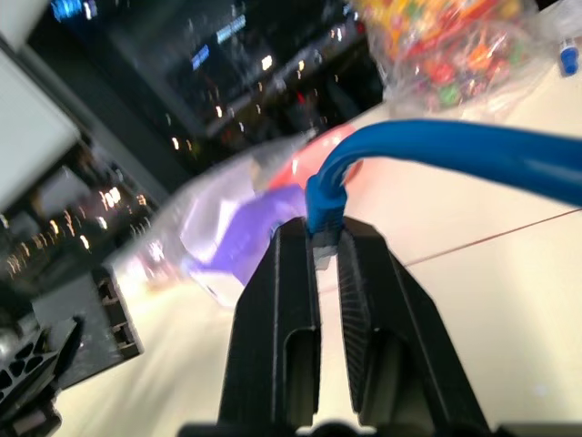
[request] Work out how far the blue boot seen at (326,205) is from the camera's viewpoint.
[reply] 7.8 cm
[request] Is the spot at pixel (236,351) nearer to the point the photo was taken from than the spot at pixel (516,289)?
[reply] Yep
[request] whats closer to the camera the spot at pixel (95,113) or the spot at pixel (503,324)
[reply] The spot at pixel (503,324)
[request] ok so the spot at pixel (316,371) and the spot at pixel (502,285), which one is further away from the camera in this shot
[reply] The spot at pixel (502,285)
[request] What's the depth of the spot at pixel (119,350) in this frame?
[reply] 17.9 cm
